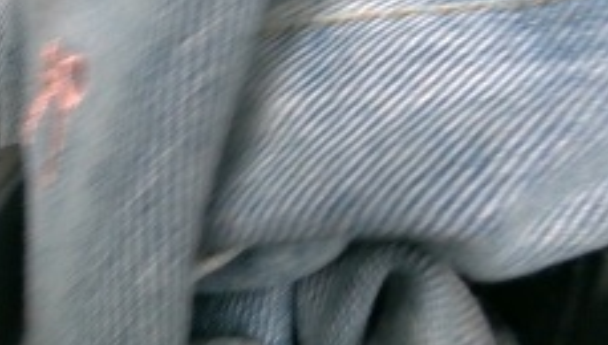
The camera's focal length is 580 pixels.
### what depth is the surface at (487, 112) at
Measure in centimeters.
6.7 cm

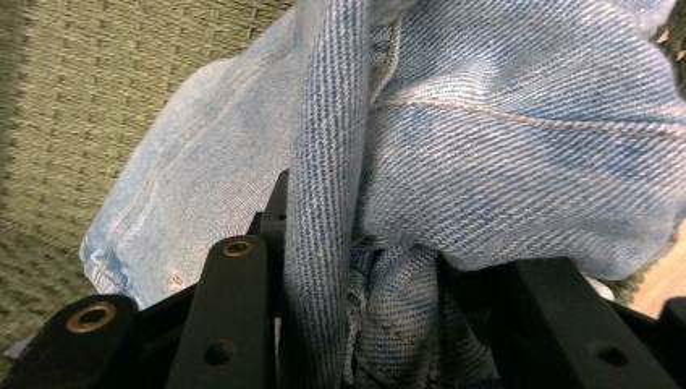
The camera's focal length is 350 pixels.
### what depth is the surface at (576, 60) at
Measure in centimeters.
6.5 cm

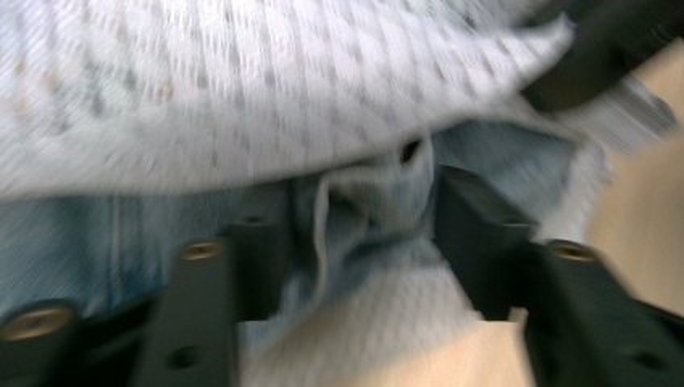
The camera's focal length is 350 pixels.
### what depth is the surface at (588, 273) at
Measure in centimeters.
6.3 cm

